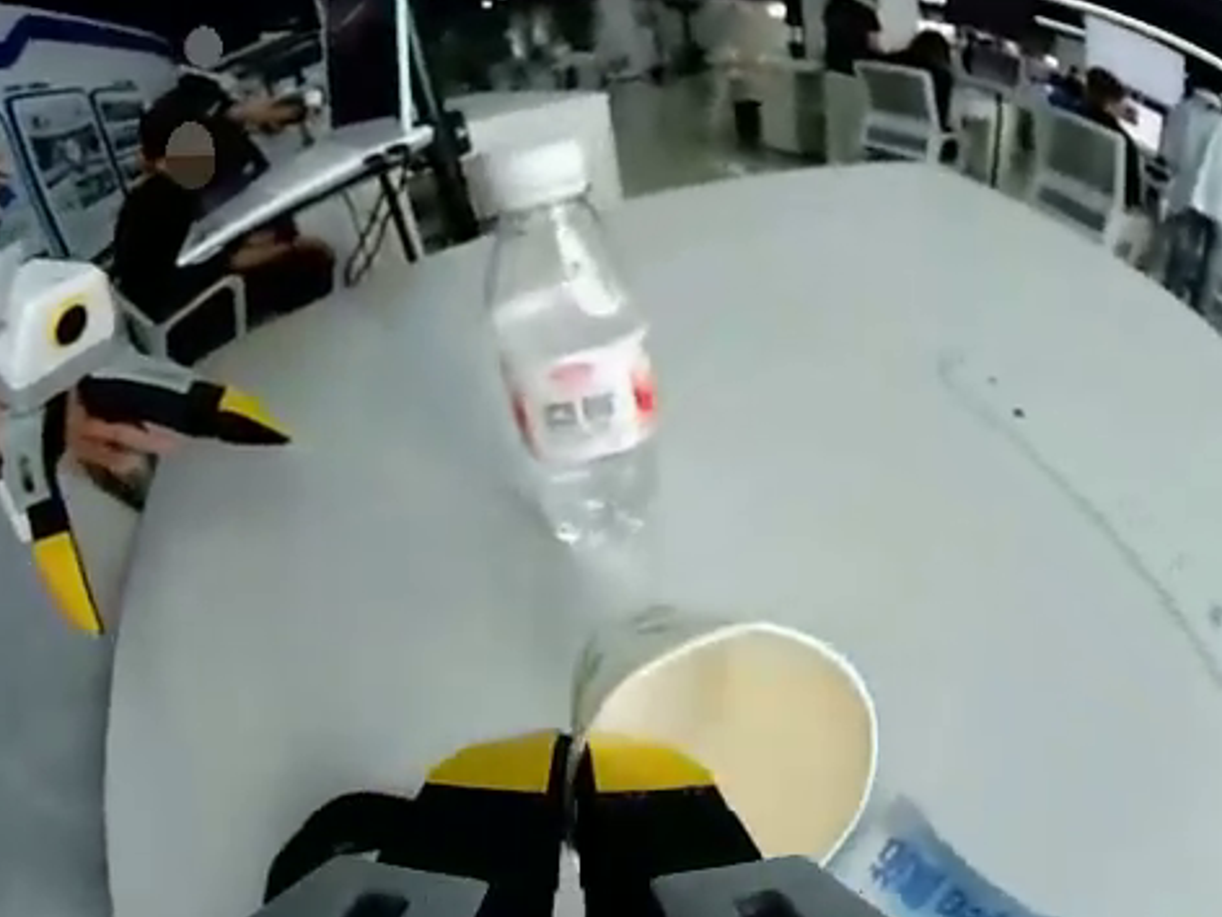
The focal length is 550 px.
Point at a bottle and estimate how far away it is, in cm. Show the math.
Location: (570, 335)
Endpoints: (502, 361), (645, 327)
Apparent span = √((645 - 502)² + (361 - 327)²) = 147 px
Physical span ≈ 5.0 cm
Depth = focal length × physical span / apparent span = 550 × 5.0 / 147 = 18.7 cm
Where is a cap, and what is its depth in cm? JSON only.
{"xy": [542, 174], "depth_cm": 14.2}
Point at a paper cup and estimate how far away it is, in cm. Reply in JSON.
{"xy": [762, 749], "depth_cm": 10.7}
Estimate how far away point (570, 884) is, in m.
0.155
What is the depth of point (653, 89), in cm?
372.8
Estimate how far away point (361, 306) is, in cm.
51.4
